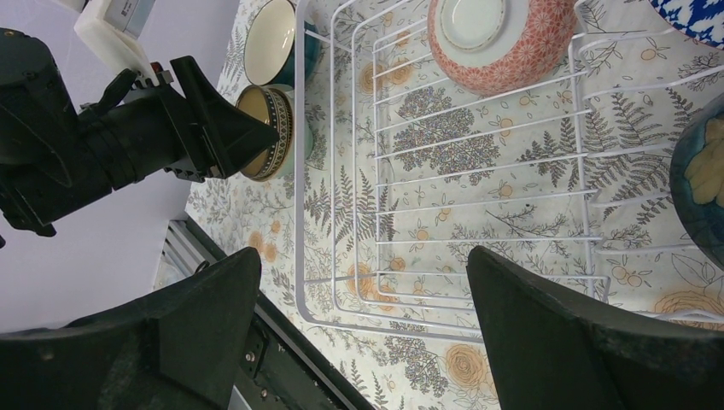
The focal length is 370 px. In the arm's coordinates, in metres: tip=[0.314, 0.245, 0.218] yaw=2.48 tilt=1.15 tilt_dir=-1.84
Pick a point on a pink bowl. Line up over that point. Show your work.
Pink bowl: at (496, 55)
Spot straight below the gripper: (531, 253)
Error right in the picture: about 0.008 m, after correcting for the viewing angle (in raw pixels, the point is left of the landing spot)
Error up in the picture: about 0.142 m
Picture right, in the arm's axes = (cos(yaw), sin(yaw)) = (cos(2.48), sin(2.48)) = (-0.789, 0.614)
Picture up, in the arm's axes = (-sin(yaw), cos(yaw)) = (-0.614, -0.789)
Move = error right * picture right + error up * picture up = 0.008 * (-0.789, 0.614) + 0.142 * (-0.614, -0.789) = (-0.093, -0.107) m
New position = tip + move = (0.314, 0.245) + (-0.093, -0.107) = (0.221, 0.138) m
Length of the move = sqrt((-0.093)^2 + (-0.107)^2) = 0.142 m
Lined up before moving (within 0.02 m)? 0.142 >= 0.02, so no
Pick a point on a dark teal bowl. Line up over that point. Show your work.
Dark teal bowl: at (700, 215)
Spot straight below the gripper: (531, 253)
Error right in the picture: about 0.106 m
Error up in the picture: about 0.017 m
Picture right, in the arm's axes = (cos(yaw), sin(yaw)) = (cos(2.48), sin(2.48)) = (-0.789, 0.614)
Picture up, in the arm's axes = (-sin(yaw), cos(yaw)) = (-0.614, -0.789)
Move = error right * picture right + error up * picture up = 0.106 * (-0.789, 0.614) + 0.017 * (-0.614, -0.789) = (-0.094, 0.052) m
New position = tip + move = (0.314, 0.245) + (-0.094, 0.052) = (0.220, 0.297) m
Length of the move = sqrt((-0.094)^2 + 0.052^2) = 0.107 m
Lined up before moving (within 0.02 m)? 0.107 >= 0.02, so no
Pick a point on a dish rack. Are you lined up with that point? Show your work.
Dish rack: at (398, 313)
Spot straight below the gripper: (531, 253)
Error right in the picture: about -0.138 m
Error up in the picture: about -0.062 m
Picture right, in the arm's axes = (cos(yaw), sin(yaw)) = (cos(2.48), sin(2.48)) = (-0.789, 0.614)
Picture up, in the arm's axes = (-sin(yaw), cos(yaw)) = (-0.614, -0.789)
Move = error right * picture right + error up * picture up = -0.138 * (-0.789, 0.614) + (-0.062) * (-0.614, -0.789) = (0.147, -0.036) m
New position = tip + move = (0.314, 0.245) + (0.147, -0.036) = (0.461, 0.209) m
Length of the move = sqrt(0.147^2 + (-0.036)^2) = 0.151 m
Lined up (within 0.02 m)? 0.151 >= 0.02, so no
